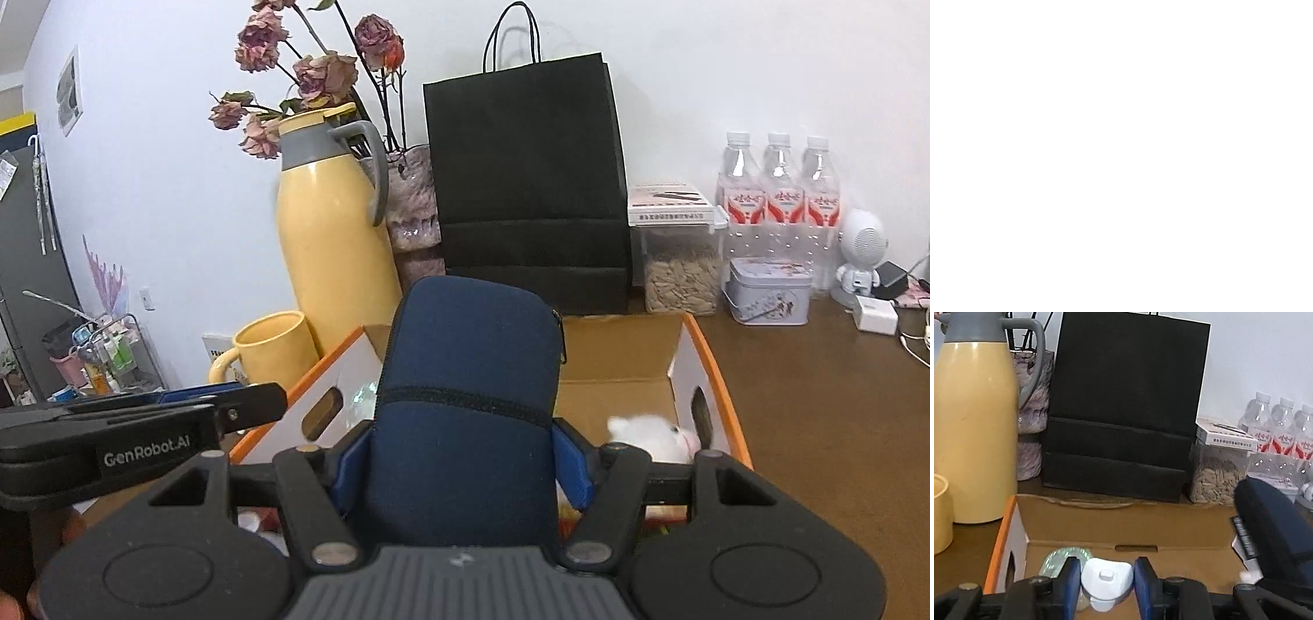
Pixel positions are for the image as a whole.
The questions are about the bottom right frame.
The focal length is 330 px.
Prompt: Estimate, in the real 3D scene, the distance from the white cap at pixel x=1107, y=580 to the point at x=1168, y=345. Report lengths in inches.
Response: 18.4 inches

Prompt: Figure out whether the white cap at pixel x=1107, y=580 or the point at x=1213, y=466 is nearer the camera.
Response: the white cap at pixel x=1107, y=580

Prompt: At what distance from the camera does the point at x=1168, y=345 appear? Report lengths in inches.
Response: 20.3 inches

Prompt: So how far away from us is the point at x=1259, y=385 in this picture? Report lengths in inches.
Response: 25.6 inches

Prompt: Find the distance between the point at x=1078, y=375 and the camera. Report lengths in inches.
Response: 21.0 inches

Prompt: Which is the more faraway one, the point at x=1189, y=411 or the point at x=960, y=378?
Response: the point at x=1189, y=411

